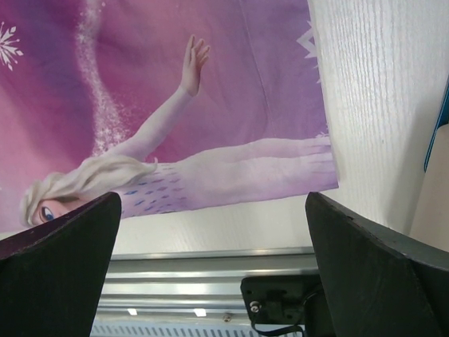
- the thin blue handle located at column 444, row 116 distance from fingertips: 21.1 centimetres
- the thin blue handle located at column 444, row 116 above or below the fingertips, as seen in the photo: above
